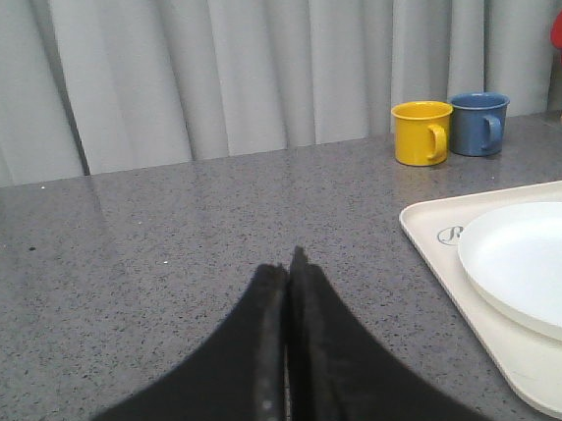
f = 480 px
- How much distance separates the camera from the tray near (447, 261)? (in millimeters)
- 429 mm
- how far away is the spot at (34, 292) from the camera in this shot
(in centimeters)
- 46 cm
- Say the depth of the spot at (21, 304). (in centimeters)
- 45 cm
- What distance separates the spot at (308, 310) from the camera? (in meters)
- 0.09 m
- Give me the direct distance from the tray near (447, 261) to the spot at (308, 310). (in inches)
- 14 in
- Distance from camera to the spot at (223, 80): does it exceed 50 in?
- nope
